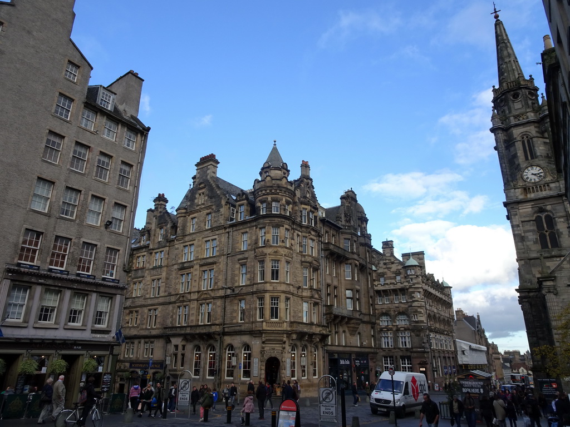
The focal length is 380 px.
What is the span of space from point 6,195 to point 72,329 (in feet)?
27.8

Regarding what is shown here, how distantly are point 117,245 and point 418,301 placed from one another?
45.1 metres

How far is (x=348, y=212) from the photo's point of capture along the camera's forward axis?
1978 inches

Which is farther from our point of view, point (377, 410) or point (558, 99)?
point (377, 410)

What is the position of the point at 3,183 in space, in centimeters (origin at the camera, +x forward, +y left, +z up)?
(2105, 1551, 167)

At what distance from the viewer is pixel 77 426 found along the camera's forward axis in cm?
1457

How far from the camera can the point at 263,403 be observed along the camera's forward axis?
2166 centimetres

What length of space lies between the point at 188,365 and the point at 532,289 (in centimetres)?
3572

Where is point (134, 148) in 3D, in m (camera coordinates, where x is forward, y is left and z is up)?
(29.23, 11.48, 4.96)

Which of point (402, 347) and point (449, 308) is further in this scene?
point (449, 308)

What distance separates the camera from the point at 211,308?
130ft

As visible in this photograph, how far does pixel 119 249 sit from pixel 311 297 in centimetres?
1991

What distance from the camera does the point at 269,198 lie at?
127ft

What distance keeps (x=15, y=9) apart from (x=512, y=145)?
48.5 meters

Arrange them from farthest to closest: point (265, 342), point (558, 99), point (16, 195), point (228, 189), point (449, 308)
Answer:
point (449, 308) → point (228, 189) → point (265, 342) → point (16, 195) → point (558, 99)

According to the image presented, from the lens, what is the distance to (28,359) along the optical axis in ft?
65.8

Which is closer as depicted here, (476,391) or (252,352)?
(476,391)

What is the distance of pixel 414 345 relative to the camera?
2157 inches

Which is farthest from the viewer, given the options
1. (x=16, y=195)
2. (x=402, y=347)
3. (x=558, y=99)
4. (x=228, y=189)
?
(x=402, y=347)

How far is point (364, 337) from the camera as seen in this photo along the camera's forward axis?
48656 millimetres

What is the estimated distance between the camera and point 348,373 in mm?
43844

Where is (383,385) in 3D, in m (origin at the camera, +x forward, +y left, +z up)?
(25.53, -6.60, -11.48)

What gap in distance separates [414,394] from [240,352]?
16.2 metres
